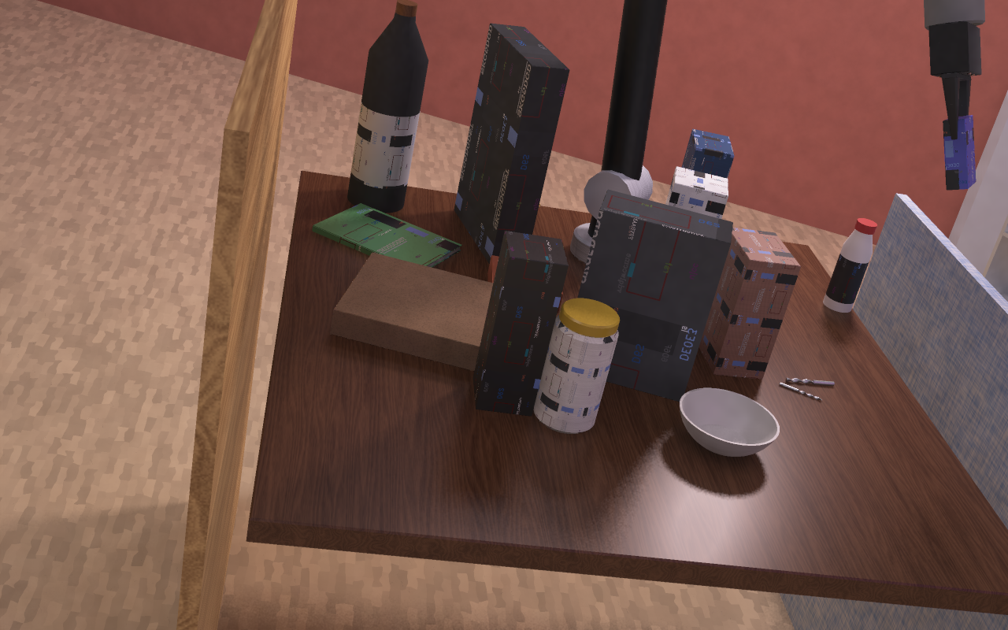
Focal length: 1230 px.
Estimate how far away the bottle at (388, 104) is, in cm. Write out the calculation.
True size ~ 8.6 cm
Opposite edges: (362, 100), (420, 110)
Apparent size = sqrt((420 - 362)**2 + (110 - 100)**2) = 59 px
Distance = focal length * true size / apparent size = 1230 * 8.6 / 59 = 179.3 cm
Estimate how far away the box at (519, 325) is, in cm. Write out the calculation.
True size ~ 21.1 cm
Opposite edges: (501, 412), (539, 235)
Apparent size = sqrt((539 - 501)**2 + (412 - 235)**2) = 181 px
Distance = focal length * true size / apparent size = 1230 * 21.1 / 181 = 143.4 cm
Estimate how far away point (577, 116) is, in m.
4.17
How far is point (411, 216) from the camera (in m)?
1.88
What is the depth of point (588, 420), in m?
1.42
